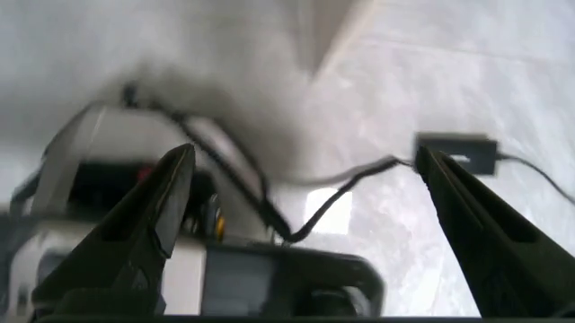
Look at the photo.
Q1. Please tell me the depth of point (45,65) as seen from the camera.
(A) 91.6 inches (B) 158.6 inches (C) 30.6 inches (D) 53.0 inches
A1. C

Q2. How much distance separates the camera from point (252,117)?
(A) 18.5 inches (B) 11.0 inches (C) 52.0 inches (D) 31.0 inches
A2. D

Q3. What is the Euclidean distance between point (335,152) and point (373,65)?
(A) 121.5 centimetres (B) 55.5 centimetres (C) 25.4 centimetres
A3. C

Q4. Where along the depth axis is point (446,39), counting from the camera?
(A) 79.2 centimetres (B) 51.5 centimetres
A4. A

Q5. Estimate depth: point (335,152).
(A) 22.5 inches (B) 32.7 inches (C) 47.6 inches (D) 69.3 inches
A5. B

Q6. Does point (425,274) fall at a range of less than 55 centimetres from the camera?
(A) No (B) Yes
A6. A

